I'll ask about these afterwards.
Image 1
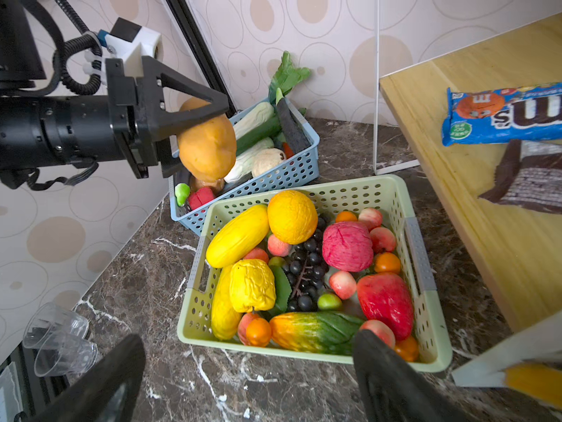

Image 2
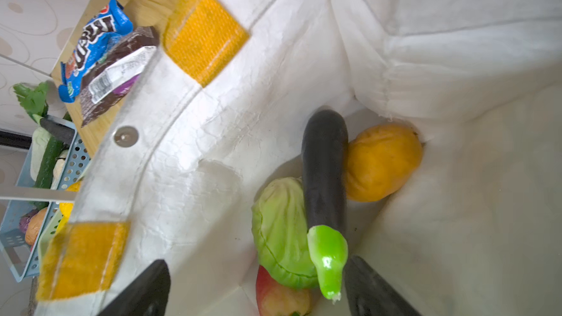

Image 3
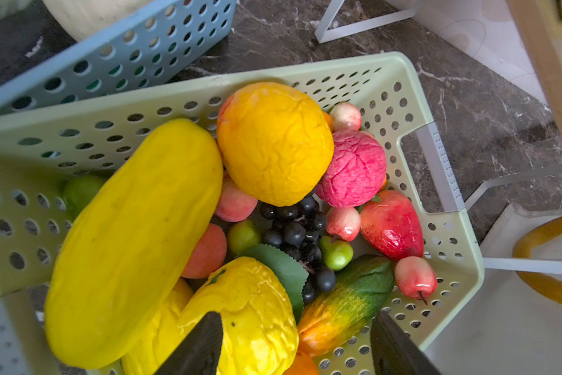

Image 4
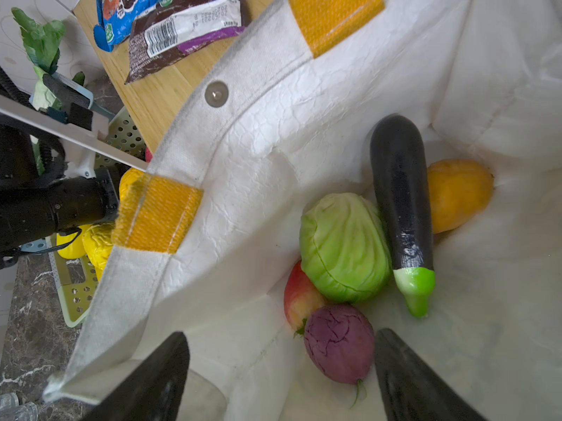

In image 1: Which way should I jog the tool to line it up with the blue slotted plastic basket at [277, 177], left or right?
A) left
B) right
B)
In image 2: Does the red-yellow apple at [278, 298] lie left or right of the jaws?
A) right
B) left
A)
